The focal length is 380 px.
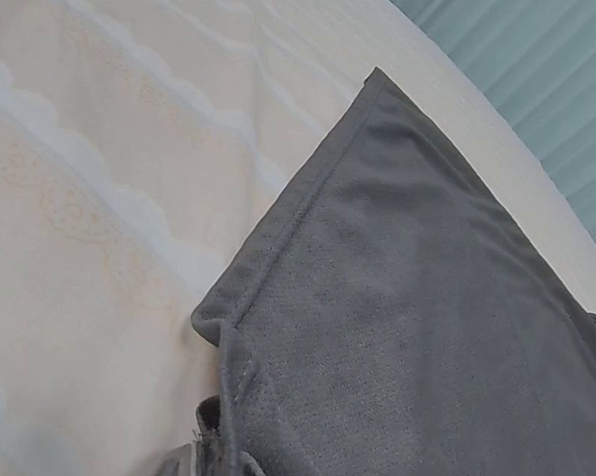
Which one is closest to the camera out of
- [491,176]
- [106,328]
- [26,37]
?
[106,328]

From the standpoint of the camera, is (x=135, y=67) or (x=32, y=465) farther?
(x=135, y=67)

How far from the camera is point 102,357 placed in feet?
0.302

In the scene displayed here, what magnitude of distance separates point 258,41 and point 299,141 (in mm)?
106

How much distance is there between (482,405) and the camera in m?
0.186

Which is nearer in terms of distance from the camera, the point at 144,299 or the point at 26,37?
the point at 144,299

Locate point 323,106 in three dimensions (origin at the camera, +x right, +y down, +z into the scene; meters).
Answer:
(0.019, -0.091, 0.264)

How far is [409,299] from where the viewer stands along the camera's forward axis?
7.26 inches

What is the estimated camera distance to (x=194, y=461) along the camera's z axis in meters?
0.075

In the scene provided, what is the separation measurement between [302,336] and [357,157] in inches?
5.13

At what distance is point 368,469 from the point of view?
0.391ft

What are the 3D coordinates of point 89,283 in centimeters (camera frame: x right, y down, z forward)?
(-6.0, 1.3, 10.0)

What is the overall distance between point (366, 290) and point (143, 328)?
0.097 m

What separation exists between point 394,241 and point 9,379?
7.08 inches

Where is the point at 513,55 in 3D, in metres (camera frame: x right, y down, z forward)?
(0.862, -0.699, 1.377)

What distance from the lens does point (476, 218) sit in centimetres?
30.3

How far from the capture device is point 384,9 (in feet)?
2.984

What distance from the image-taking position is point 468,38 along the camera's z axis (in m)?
1.406

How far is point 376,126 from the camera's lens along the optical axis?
0.891ft

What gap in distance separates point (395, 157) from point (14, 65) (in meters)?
0.229

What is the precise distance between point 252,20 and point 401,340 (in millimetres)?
259

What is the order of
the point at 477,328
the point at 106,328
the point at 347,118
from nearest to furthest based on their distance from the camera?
the point at 106,328, the point at 477,328, the point at 347,118
